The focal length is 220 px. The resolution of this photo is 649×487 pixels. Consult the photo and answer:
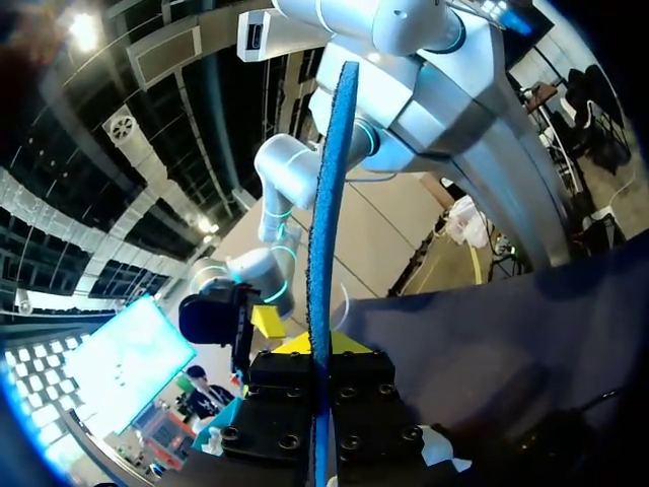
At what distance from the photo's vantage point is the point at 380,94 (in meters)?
0.35

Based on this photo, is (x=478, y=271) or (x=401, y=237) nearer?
(x=478, y=271)

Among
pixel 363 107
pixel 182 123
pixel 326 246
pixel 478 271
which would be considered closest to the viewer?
pixel 326 246

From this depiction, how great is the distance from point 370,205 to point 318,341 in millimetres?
2614

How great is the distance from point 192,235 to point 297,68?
617.4 centimetres

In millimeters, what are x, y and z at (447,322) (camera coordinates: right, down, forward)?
(259, 153, 372)

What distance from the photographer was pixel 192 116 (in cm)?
365.0

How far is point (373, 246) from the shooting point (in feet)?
8.19

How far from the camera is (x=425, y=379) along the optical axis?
0.30m

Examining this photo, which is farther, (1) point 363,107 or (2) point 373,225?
(2) point 373,225

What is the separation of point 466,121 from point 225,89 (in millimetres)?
5411

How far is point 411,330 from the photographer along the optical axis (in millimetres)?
463

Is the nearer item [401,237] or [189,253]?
[401,237]

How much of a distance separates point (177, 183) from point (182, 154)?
0.86 meters

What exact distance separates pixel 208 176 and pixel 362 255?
5.51 metres

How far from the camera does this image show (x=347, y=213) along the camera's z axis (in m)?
2.48

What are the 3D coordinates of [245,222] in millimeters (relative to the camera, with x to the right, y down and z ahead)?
(-839, -281, 2228)

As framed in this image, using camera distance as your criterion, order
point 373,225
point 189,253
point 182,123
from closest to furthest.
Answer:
point 373,225, point 182,123, point 189,253

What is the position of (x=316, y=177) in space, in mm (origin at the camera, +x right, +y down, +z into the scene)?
(-12, -144, 417)

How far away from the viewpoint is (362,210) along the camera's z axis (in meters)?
2.53

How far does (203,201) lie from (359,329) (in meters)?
6.96

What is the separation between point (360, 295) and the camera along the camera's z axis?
2.39 meters

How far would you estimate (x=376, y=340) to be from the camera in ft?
1.83
